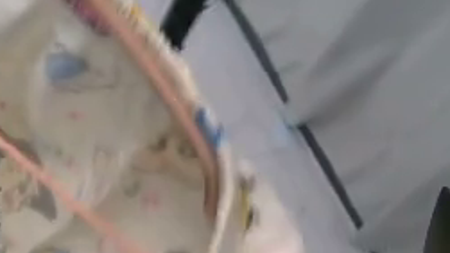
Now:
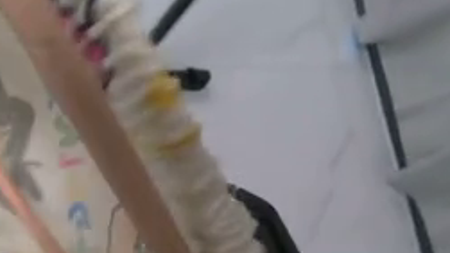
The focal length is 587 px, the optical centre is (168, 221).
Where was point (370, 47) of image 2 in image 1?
[301, 127]
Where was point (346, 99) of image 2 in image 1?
[292, 177]
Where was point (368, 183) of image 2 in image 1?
[332, 249]
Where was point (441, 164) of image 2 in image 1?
[393, 215]
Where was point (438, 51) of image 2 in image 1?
[361, 117]
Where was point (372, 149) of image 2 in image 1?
[327, 217]
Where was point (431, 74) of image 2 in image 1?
[360, 139]
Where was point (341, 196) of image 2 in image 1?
out of view
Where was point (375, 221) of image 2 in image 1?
out of view
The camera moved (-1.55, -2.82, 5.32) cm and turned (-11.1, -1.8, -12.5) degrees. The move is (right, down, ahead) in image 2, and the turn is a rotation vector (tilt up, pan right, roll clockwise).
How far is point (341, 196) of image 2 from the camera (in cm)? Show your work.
Match in image 1: out of view, so can't triangulate
Depth by eye: about 133.2 cm
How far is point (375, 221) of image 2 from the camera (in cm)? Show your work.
Match in image 1: out of view, so can't triangulate
Depth by eye: about 135.5 cm
